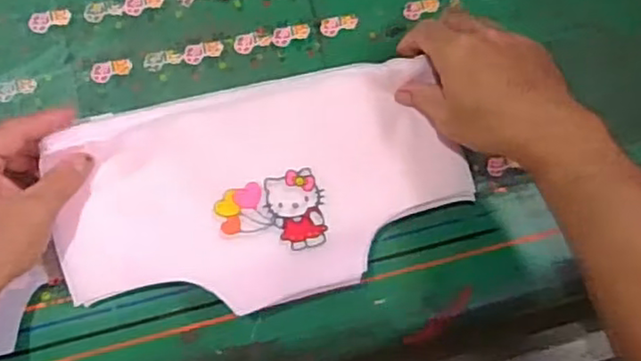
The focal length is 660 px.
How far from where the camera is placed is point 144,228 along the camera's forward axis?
1.671 feet

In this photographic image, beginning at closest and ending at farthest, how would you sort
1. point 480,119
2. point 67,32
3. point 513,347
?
point 480,119
point 67,32
point 513,347

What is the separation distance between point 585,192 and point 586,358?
226 mm

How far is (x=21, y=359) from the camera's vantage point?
501 millimetres

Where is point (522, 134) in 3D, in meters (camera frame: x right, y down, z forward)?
(0.144, -0.033, 0.471)

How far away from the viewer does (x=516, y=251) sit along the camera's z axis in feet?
1.920

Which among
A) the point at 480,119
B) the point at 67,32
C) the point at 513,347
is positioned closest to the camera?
the point at 480,119

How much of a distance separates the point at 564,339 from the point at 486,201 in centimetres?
13.7

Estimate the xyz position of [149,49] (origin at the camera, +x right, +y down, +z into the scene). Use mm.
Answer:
(-143, -109, 544)

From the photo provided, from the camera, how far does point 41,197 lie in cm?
45.2

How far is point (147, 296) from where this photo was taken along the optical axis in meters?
0.523

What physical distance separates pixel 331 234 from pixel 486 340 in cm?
18.2

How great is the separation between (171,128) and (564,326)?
1.235 ft

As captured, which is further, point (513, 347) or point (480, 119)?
point (513, 347)

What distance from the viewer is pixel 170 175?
0.515m

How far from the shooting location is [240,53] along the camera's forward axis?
55.8cm

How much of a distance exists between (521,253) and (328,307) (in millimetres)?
180

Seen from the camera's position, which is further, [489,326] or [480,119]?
[489,326]

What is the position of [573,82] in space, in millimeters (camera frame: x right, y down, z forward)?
(232, -90, 609)

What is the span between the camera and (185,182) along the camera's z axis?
20.34 inches

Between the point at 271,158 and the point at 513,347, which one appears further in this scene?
the point at 513,347

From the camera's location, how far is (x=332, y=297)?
0.549 metres
